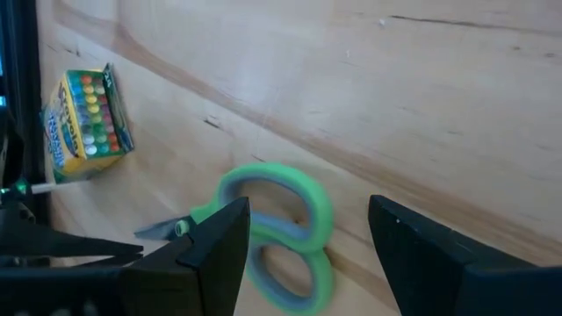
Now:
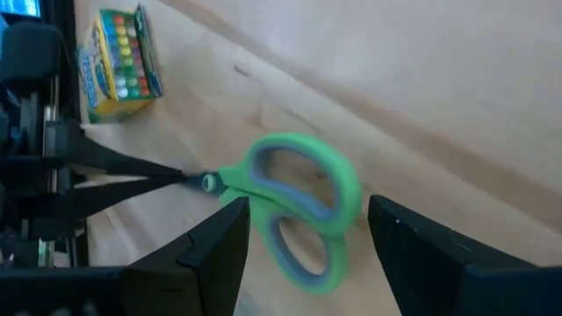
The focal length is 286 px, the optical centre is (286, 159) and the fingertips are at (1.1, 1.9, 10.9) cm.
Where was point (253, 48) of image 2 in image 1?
[223, 102]
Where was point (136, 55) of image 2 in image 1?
[105, 112]
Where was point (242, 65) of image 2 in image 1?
[213, 117]
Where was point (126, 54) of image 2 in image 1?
[94, 112]
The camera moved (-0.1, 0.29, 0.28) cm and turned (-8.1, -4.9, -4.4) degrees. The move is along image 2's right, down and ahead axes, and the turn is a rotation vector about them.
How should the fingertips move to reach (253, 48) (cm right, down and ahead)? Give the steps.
Same point in image 1: (223, 102)
Lens distortion: small
With the camera's turn undone = (223, 102) rotated by (8.1, 4.9, 4.4) degrees = (252, 56)
Parallax in y = 56 - 48 = 8 px, too small to triangulate
Depth ~ 15.8 cm
Right of the camera = (x - centre x) * depth / focal length = (253 - 286) * 15.8 / 286 = -1.8 cm
Down from the camera = (y - centre y) * depth / focal length = (48 - 159) * 15.8 / 286 = -6.1 cm
From the fingertips = (right, down, depth) - fingertips = (-1.8, -6.1, 15.8) - (1.1, 1.9, 10.9) = (-2.9, -8.0, 4.9) cm
Would the fingertips close on that exact spot? no
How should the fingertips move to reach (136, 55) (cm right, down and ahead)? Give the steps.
Same point in image 1: (105, 112)
Lens distortion: small
With the camera's turn undone = (105, 112) rotated by (8.1, 4.9, 4.4) degrees = (137, 60)
Parallax in y = 60 - 55 = 5 px, too small to triangulate
Depth ~ 23.6 cm
Right of the camera ~ -12.5 cm
Down from the camera ~ -8.7 cm
From the fingertips = (right, down, depth) - fingertips = (-12.5, -8.7, 23.6) - (1.1, 1.9, 10.9) = (-13.6, -10.6, 12.7) cm
Would the fingertips close on that exact spot? no
